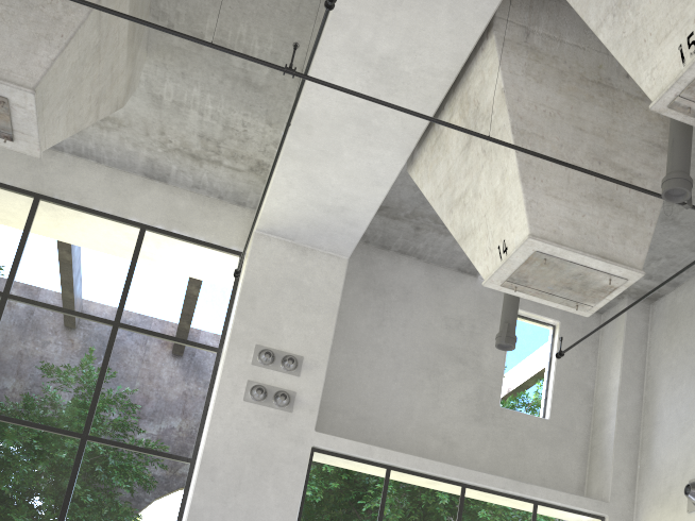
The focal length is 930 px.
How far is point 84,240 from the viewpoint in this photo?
28270mm

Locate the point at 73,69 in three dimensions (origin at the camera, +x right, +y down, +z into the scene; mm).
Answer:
(-2383, -1631, 8796)

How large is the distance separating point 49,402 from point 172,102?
17898 millimetres

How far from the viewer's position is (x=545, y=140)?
29.6 feet

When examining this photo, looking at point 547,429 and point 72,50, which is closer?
point 72,50

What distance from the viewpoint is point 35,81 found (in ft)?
26.7

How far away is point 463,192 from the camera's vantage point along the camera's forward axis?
32.9ft

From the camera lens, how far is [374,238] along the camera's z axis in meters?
14.8

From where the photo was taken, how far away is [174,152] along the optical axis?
13754 millimetres

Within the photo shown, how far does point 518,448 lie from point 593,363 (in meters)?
2.11

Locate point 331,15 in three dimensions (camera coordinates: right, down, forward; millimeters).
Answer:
(-140, -2330, 9595)

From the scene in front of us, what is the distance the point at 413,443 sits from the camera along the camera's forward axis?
45.2 ft

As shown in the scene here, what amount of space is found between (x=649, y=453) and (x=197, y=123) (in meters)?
7.99

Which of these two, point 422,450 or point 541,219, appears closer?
point 541,219

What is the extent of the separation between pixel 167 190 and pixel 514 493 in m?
6.83

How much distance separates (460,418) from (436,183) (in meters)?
4.73

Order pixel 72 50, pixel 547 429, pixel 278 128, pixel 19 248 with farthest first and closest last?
pixel 547 429
pixel 19 248
pixel 278 128
pixel 72 50

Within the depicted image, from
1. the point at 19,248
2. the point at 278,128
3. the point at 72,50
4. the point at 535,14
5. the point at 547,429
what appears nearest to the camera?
the point at 72,50

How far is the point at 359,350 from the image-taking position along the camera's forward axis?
46.6 feet

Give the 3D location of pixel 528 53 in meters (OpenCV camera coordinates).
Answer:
(1.76, -1.97, 9.38)

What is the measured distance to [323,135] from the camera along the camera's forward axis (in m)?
11.3

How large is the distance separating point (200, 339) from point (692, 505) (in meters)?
24.4
